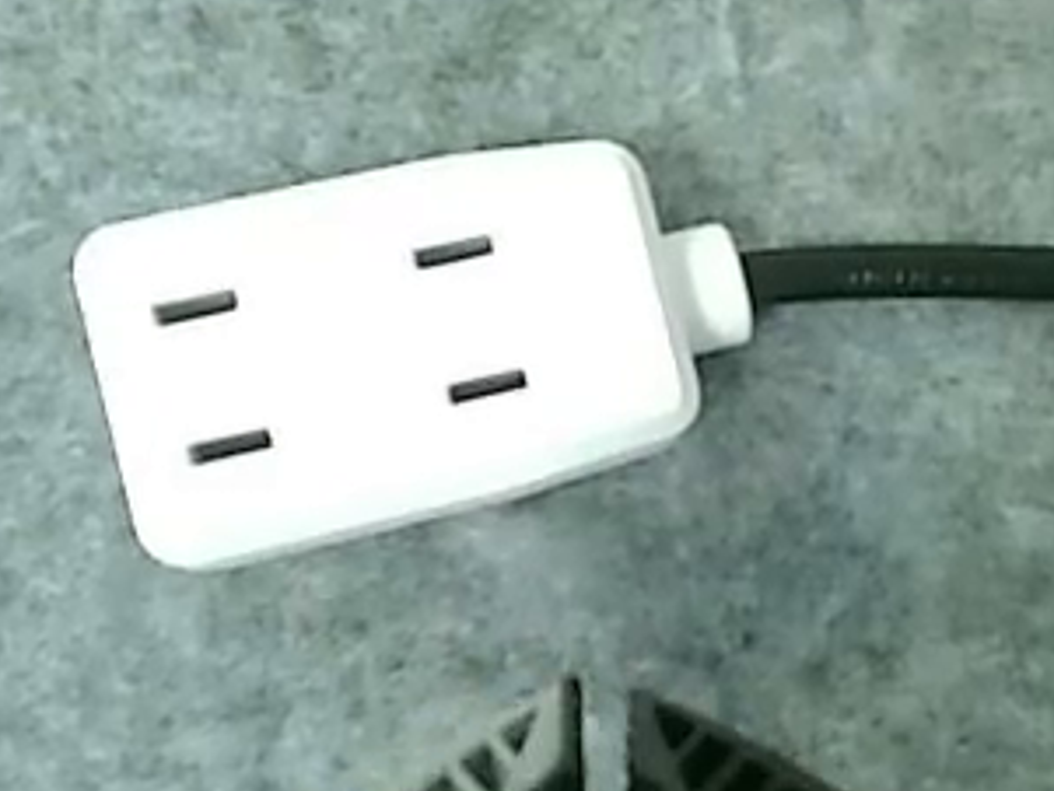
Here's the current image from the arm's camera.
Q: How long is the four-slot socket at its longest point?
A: It's about 2.2 in long.
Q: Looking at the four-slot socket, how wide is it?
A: 1.2 in or so.
